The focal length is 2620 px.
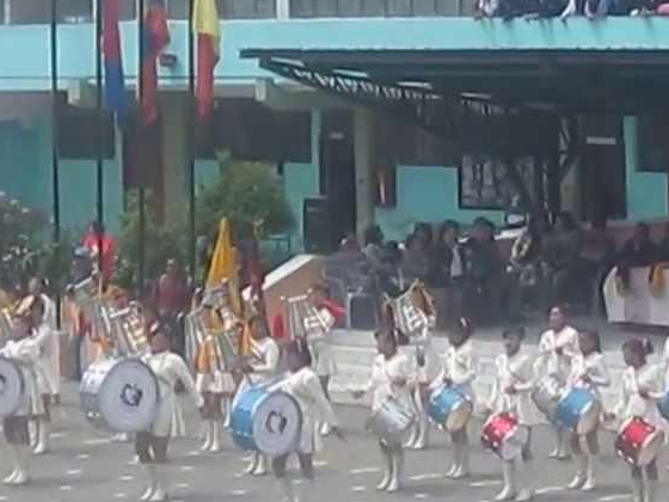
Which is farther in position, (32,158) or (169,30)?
(32,158)

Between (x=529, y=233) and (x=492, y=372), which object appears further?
(x=529, y=233)

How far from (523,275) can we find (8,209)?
759cm

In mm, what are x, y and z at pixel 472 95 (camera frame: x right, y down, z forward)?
(1587, -1794, 30084)

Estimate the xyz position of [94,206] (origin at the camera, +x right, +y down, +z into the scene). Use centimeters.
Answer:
(-362, -68, 3980)

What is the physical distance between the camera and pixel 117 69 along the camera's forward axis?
28.9 metres

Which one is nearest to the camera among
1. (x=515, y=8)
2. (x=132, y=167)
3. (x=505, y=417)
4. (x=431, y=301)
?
(x=505, y=417)

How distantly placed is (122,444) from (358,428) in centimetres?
226

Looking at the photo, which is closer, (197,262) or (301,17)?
(197,262)

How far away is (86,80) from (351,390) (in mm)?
12956

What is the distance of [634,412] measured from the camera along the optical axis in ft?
67.1

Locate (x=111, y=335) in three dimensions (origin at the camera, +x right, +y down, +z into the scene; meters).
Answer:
(-2.21, 0.83, 26.14)

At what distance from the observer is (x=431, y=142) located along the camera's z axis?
3589cm

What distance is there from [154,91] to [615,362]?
666 cm

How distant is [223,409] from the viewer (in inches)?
950

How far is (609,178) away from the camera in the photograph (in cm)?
3399

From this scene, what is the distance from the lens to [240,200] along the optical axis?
1257 inches

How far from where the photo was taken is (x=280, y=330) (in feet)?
91.1

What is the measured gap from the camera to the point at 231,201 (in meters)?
31.9

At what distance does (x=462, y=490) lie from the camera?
21399 millimetres

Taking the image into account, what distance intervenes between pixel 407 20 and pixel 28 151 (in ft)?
31.4

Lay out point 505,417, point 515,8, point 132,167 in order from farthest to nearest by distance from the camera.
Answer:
point 132,167, point 515,8, point 505,417

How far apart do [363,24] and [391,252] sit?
6478 millimetres
